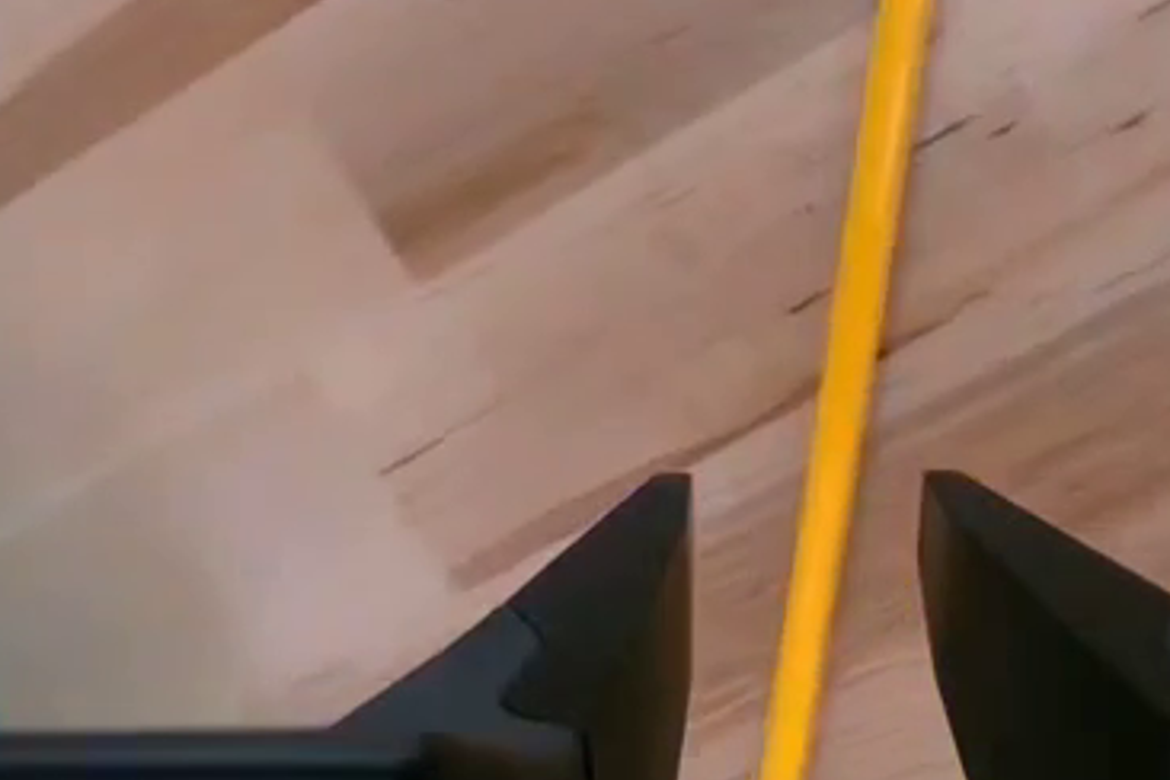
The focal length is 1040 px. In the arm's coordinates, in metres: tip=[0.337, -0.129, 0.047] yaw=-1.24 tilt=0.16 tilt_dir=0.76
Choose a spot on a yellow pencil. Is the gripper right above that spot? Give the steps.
Yellow pencil: pixel (858, 308)
Where the gripper would land: (813, 384)
Error right in the image ≈ 0.006 m
Error up in the image ≈ 0.013 m
Image right, in the arm's axes = (cos(yaw), sin(yaw)) = (cos(-1.24), sin(-1.24)) = (0.325, -0.946)
Image up, in the arm's axes = (-sin(yaw), cos(yaw)) = (0.946, 0.325)
Move = error right × image right + error up × image up = 0.006 × (0.325, -0.946) + 0.013 × (0.946, 0.325) = (0.014, -0.001) m
New position = tip + move = (0.337, -0.129) + (0.014, -0.001) = (0.351, -0.130) m
Distance to move = √(0.014² + (-0.001)²) = 0.014 m
Lined up (within 0.02 m)? 0.014 < 0.02, so yes
